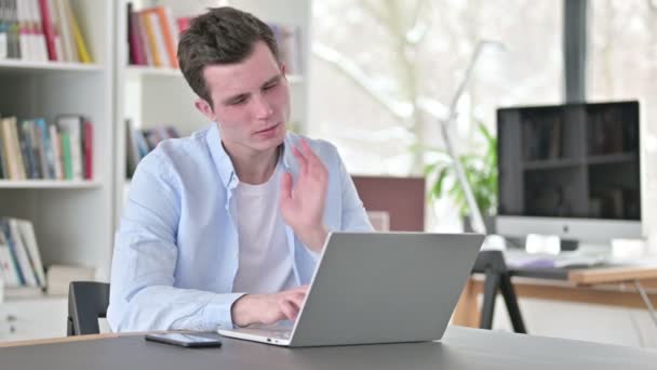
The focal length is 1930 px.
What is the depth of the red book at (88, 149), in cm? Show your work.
Endpoints: (88, 119), (88, 179)
True size ≈ 19.8 cm
Apparent size = 179 - 119 = 60 px
Distance = focal length * true size / apparent size = 1930 * 19.8 / 60 = 636.9 cm
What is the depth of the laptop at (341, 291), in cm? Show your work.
Endpoints: (219, 329), (447, 329)
True size ≈ 33.7 cm
Apparent size = 447 - 219 = 228 px
Distance = focal length * true size / apparent size = 1930 * 33.7 / 228 = 285.3 cm
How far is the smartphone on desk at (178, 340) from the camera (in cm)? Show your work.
Endpoints: (145, 334), (221, 346)
True size ≈ 11.0 cm
Apparent size = sqrt((221 - 145)^2 + (346 - 334)^2) = 77 px
Distance = focal length * true size / apparent size = 1930 * 11.0 / 77 = 275.7 cm
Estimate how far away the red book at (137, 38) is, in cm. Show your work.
Endpoints: (131, 3), (135, 65)
True size ≈ 20.9 cm
Apparent size = sqrt((135 - 131)^2 + (65 - 3)^2) = 62 px
Distance = focal length * true size / apparent size = 1930 * 20.9 / 62 = 650.6 cm
